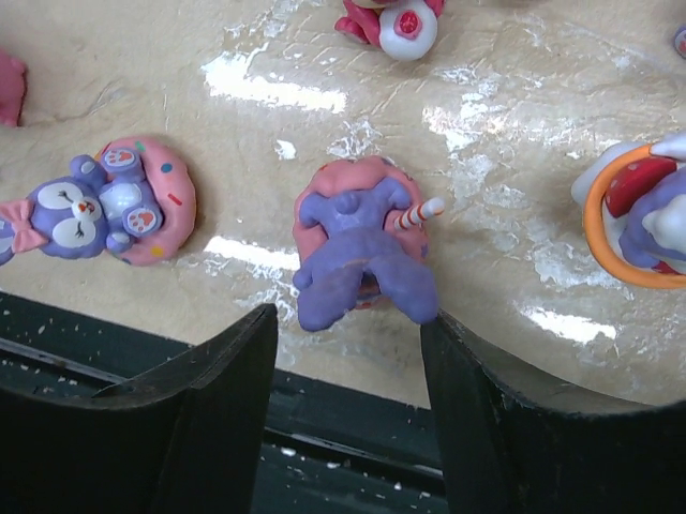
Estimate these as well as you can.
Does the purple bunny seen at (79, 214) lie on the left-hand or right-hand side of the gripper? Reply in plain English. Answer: For the purple bunny seen at (79, 214), it's left.
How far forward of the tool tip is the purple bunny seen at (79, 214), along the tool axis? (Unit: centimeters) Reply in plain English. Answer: Something like 4.8 cm.
